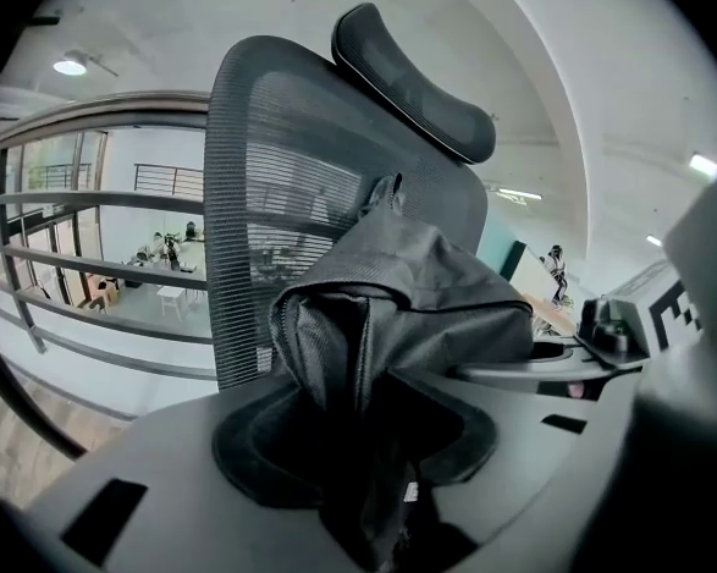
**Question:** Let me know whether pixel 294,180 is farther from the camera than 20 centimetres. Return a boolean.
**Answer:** False

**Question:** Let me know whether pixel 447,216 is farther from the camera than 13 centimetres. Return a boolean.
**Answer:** True

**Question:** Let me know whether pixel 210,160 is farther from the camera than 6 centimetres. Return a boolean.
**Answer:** True

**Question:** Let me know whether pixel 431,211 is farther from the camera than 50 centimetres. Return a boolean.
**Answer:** False

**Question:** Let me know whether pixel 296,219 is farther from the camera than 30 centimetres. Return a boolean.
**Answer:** False

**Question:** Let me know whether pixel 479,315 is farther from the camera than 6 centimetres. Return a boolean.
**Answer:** True

